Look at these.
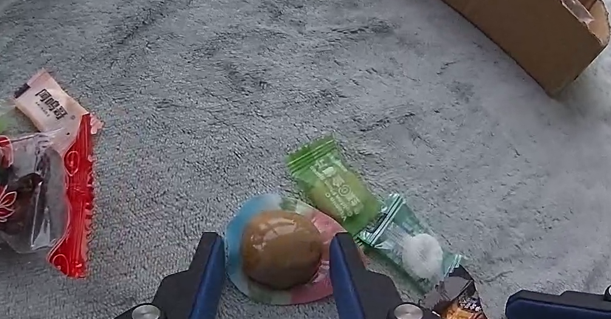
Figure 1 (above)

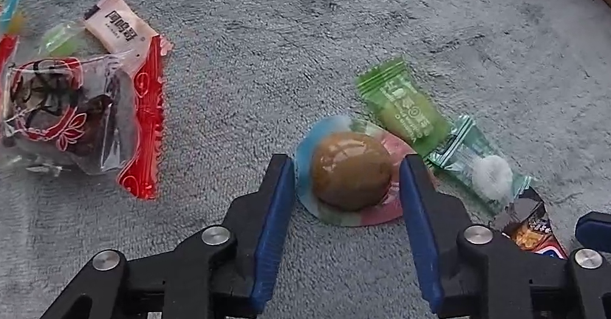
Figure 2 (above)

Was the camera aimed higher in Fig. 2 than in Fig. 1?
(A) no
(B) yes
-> A
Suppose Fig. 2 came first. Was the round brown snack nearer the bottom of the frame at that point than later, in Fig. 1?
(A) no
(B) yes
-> A
